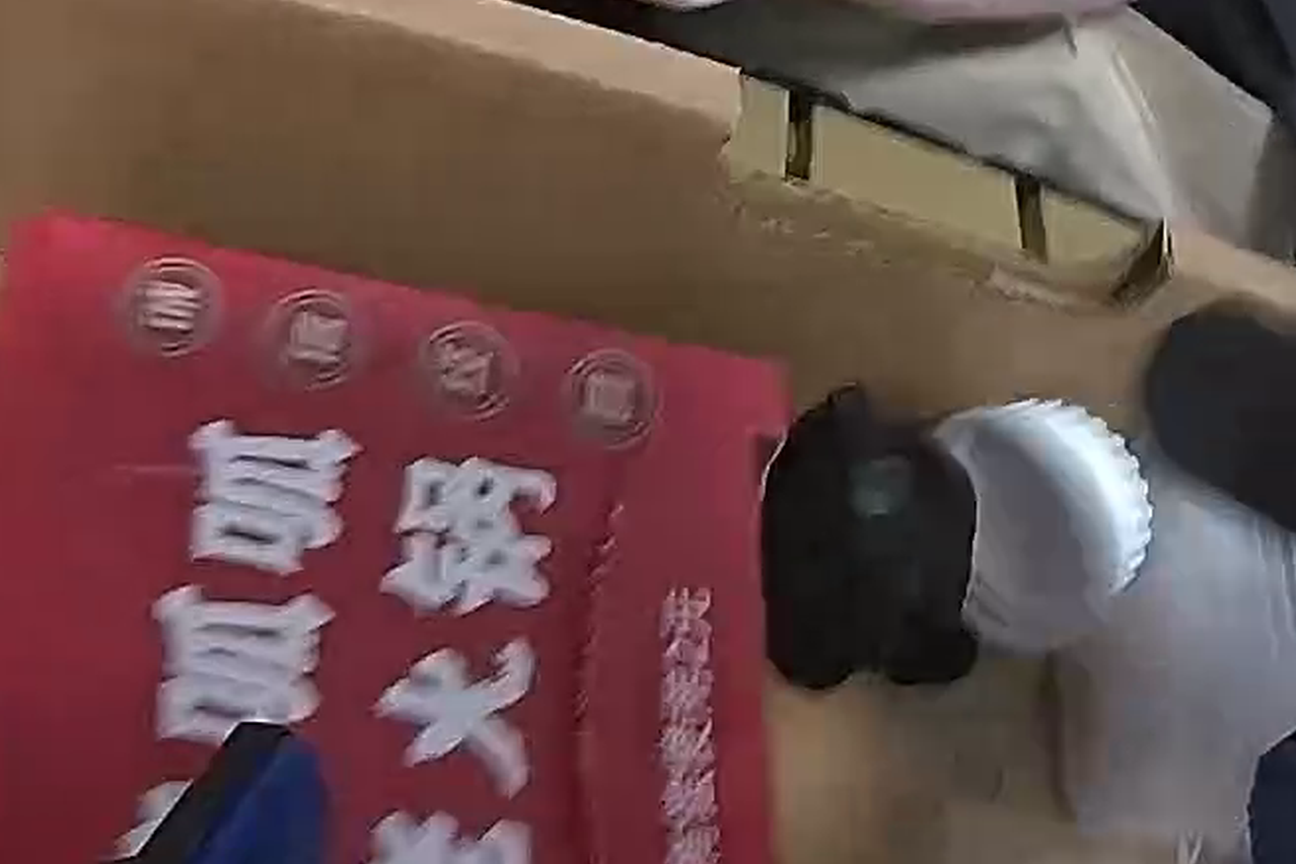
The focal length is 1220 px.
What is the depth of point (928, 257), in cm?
16.7
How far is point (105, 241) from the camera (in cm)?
13.1
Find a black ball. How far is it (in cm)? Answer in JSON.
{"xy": [868, 571], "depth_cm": 17.2}
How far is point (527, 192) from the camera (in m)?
0.150
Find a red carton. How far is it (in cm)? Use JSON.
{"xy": [401, 685], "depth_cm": 12.5}
